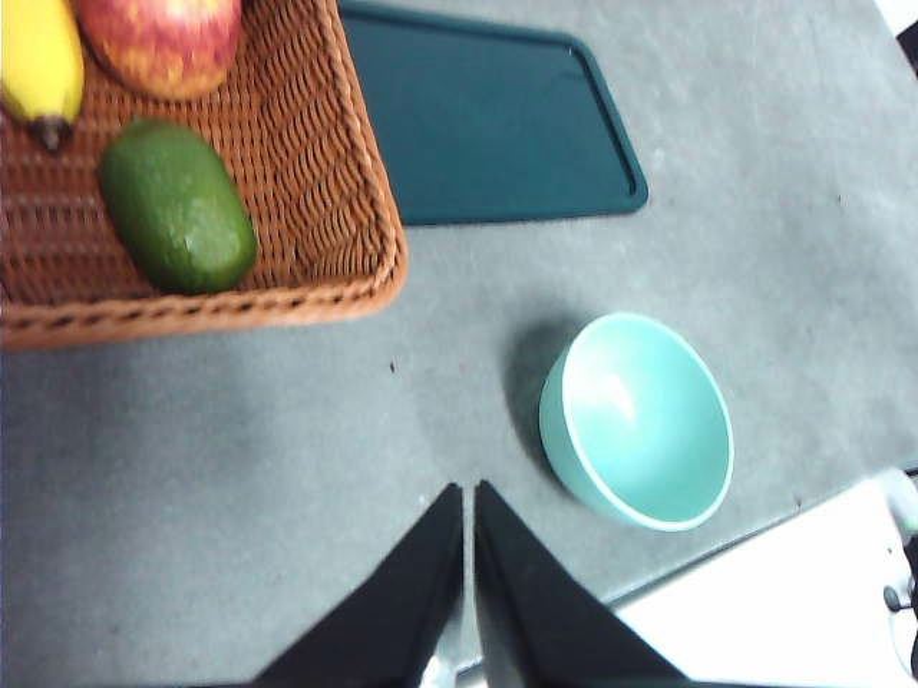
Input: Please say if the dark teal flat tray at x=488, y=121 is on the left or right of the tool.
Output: right
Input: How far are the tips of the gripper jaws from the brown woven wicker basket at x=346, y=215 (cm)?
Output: 22.6
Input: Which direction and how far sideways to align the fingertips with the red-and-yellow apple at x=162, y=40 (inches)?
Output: left 5.3
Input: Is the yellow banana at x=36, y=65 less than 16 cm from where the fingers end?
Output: No.
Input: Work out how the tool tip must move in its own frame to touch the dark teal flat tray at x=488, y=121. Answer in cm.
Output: right 1.2; up 5.8; forward 37.8
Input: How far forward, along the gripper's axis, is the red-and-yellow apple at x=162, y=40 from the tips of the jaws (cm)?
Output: 21.0
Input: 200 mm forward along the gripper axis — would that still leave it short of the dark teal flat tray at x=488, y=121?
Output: Yes.
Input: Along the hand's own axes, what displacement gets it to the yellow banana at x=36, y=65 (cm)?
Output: left 17.8; up 8.5; forward 18.4
